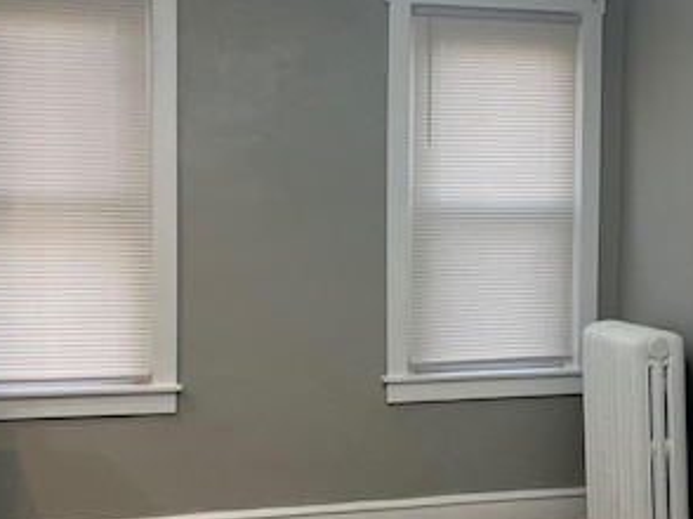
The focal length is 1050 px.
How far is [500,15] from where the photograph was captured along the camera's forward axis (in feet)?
14.5

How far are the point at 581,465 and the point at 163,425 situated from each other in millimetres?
1805

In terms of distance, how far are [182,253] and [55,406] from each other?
75 centimetres

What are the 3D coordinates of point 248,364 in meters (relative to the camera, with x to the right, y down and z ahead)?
(-0.39, 0.42, 4.31)

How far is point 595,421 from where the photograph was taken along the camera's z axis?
4.14m

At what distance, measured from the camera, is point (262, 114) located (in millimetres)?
4268

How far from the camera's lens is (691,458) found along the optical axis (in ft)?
13.2

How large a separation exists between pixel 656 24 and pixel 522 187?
0.88m

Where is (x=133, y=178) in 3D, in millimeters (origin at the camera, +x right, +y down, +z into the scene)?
(-821, -316, 4215)

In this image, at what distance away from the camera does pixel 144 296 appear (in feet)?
14.0

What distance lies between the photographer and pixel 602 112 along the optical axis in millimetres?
4521

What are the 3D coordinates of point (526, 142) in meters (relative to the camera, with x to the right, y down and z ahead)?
(0.78, -0.50, 4.49)

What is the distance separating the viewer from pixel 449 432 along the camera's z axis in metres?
4.49

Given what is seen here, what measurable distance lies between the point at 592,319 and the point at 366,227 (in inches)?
43.2

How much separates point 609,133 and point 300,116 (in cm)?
136

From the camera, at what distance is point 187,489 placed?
14.1ft

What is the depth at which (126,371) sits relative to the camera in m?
4.25

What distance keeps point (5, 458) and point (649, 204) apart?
275 centimetres
